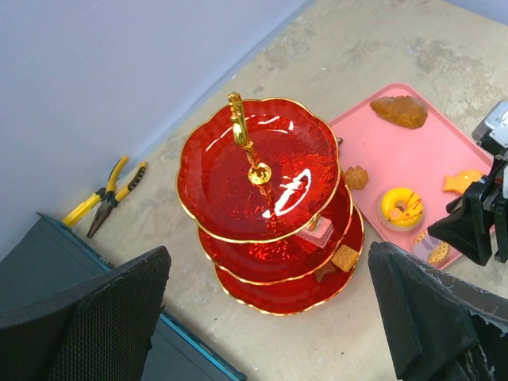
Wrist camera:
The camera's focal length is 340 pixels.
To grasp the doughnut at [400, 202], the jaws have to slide right.
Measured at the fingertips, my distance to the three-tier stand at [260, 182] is 196 millimeters.
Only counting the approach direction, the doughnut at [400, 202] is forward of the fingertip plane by 261 millimeters.
